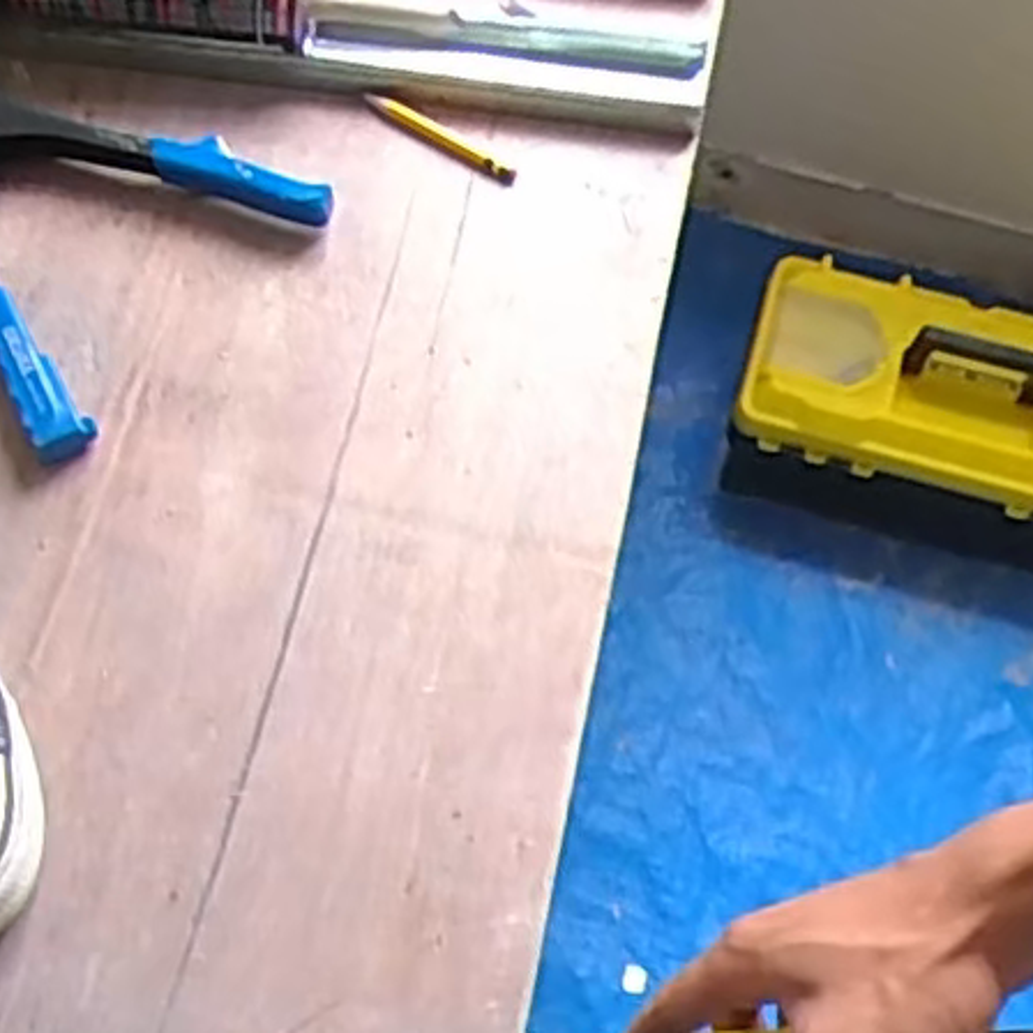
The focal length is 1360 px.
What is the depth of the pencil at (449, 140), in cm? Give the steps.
Opposite edges: (364, 94), (514, 182)
Real size parallel to the image plane ~ 9.5 cm
Apparent size = sqrt((514 - 364)**2 + (182 - 94)**2) = 174 px
Depth = focal length * real size / apparent size = 1360 * 9.5 / 174 = 74.3 cm
